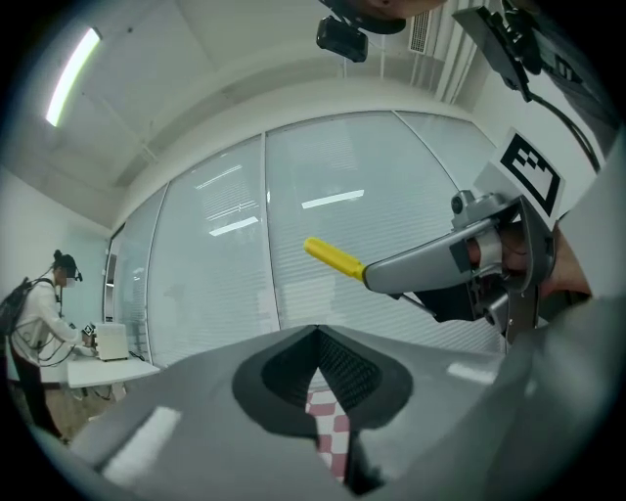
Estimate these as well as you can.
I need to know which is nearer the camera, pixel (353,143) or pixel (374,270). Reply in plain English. Pixel (374,270) is the nearer one.
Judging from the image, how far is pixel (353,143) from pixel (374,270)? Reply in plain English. 0.958m
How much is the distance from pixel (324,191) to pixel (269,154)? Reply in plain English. roughly 0.502m
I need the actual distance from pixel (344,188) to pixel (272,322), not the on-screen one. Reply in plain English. 0.680m
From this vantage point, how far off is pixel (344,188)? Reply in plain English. Its depth is about 0.676m.
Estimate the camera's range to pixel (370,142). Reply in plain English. 0.757m from the camera.
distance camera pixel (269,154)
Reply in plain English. It's roughly 0.836m from the lens.
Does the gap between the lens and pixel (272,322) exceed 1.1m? nope
